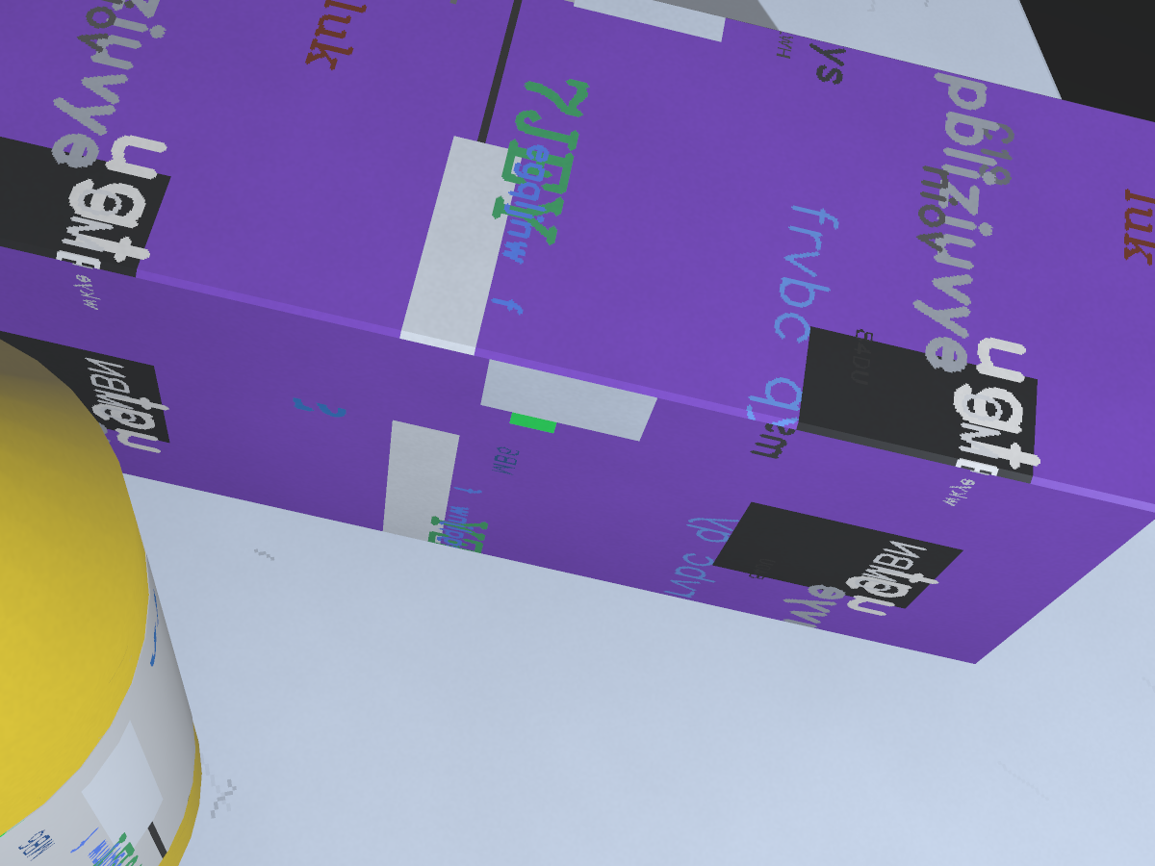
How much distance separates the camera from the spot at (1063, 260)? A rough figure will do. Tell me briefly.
Close to 22 cm.

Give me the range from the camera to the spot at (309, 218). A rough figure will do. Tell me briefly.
Approximately 21 cm.

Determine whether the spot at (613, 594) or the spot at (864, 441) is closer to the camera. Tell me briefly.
The closer one is the spot at (864, 441).

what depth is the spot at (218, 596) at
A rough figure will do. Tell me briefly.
About 25 cm from the camera.

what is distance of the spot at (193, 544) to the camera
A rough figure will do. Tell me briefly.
Roughly 26 cm.

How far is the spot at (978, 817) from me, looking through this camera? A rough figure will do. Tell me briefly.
Its depth is about 26 cm.

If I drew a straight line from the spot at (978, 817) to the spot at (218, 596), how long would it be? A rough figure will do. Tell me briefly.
Somewhere around 13 cm.

